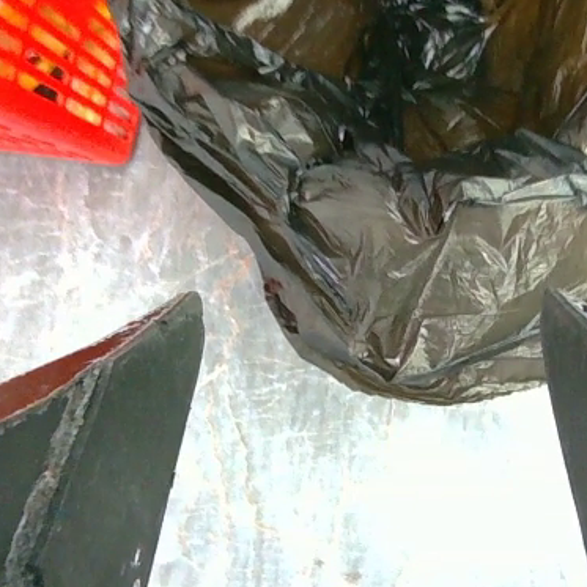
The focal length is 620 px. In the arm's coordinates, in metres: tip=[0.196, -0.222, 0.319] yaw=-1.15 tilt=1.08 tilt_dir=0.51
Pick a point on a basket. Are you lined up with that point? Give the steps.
Basket: pixel (7, 62)
Going straight down, the gripper lands at: (393, 319)
Offset right in the image ≈ -0.228 m
Offset up in the image ≈ 0.151 m
Image right, in the arm's axes = (cos(yaw), sin(yaw)) = (cos(-1.15), sin(-1.15)) = (0.408, -0.913)
Image up, in the arm's axes = (-sin(yaw), cos(yaw)) = (0.913, 0.408)
Move = offset right * image right + offset up * image up = -0.228 * (0.408, -0.913) + 0.151 * (0.913, 0.408) = (0.045, 0.270) m
Goal = tip + move = (0.196, -0.222) + (0.045, 0.270) = (0.241, 0.048) m
Distance to move = sqrt(0.045^2 + 0.270^2) = 0.274 m
Lined up (within 0.02 m)? 0.274 >= 0.02, so no
